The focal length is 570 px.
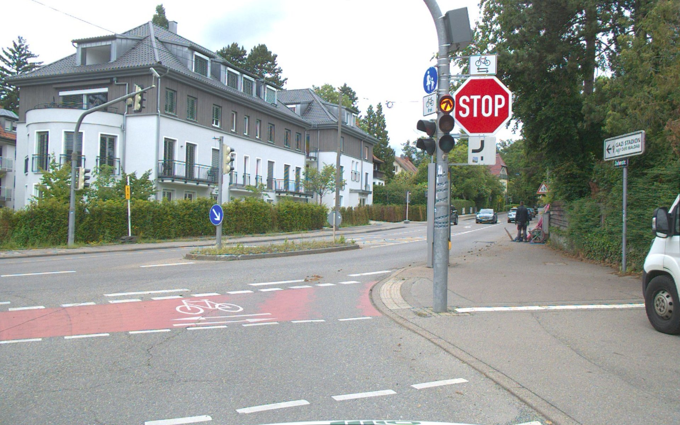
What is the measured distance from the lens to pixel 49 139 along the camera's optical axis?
3431cm

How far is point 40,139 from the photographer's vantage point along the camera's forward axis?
35.0 meters

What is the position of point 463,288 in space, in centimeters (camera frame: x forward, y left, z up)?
(1142, -236, -150)

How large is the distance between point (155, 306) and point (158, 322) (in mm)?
1416

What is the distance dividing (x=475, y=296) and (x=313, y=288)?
315 cm

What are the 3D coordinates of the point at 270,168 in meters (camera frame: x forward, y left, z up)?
(48.25, 6.31, 3.30)

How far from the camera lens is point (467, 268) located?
47.3 ft

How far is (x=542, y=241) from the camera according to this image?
83.0 feet

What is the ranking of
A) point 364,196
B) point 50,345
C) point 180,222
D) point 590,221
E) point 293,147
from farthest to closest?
point 364,196 → point 293,147 → point 180,222 → point 590,221 → point 50,345

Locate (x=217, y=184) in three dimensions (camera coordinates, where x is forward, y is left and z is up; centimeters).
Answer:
(3624, 810, 147)

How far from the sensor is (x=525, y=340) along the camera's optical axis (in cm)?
687

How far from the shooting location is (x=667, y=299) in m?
7.45

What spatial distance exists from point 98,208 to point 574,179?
67.1 feet

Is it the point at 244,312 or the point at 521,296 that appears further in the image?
the point at 521,296

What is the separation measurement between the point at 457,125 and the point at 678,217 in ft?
11.2

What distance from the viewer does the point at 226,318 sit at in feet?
26.3

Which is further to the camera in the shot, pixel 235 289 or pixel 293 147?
pixel 293 147

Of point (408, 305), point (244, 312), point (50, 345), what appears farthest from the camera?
point (408, 305)

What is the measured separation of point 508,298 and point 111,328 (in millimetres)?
6528

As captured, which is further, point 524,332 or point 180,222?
point 180,222

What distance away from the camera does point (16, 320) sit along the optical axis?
7.68m

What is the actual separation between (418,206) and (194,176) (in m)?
30.8

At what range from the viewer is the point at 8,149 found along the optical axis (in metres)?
57.0
